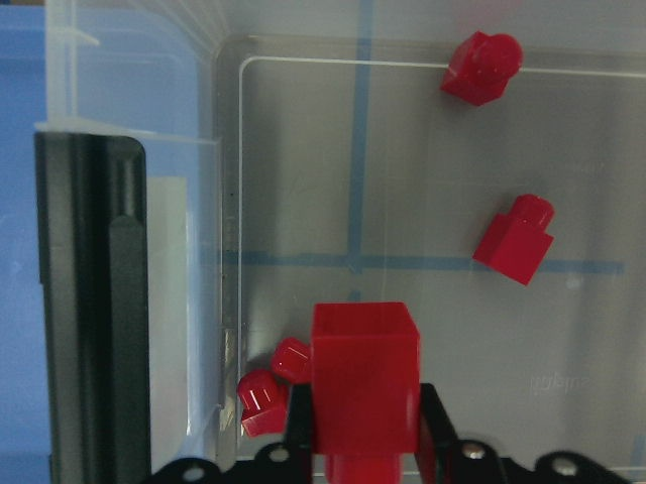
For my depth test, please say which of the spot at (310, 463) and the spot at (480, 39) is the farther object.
spot at (480, 39)

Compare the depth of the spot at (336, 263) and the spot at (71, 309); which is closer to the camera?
spot at (71, 309)

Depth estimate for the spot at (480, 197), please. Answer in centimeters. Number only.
33.7

